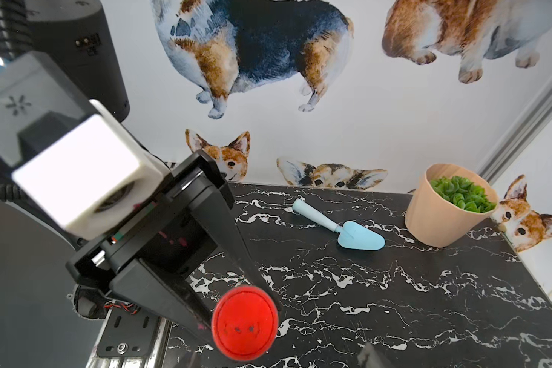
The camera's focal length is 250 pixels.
If the blue trowel were moved to the other side of the red lid, which way would it travel in the picture, left or right?
Answer: left
Of the statements the red lid is nearer or the blue trowel is nearer, regarding closeness to the lens, which one holds?
Answer: the red lid is nearer
Would the blue trowel lead if the red lid and the blue trowel got reeled in toward the camera together?
Answer: no
If the gripper were lined up over the red lid but meant to reach the blue trowel, which way should it shift in the image, right or left?
Answer: right
